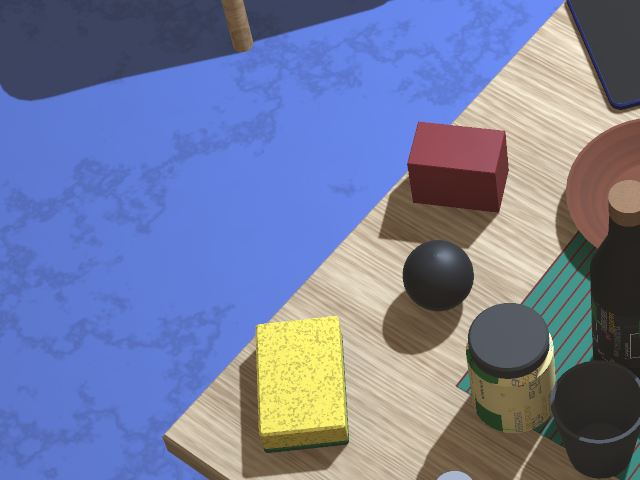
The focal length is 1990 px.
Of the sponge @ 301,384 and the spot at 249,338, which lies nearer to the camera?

sponge @ 301,384

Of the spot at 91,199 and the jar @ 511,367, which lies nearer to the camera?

jar @ 511,367

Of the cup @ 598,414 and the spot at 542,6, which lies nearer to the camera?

cup @ 598,414

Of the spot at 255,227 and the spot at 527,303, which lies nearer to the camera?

spot at 527,303

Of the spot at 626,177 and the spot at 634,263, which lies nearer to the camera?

spot at 634,263

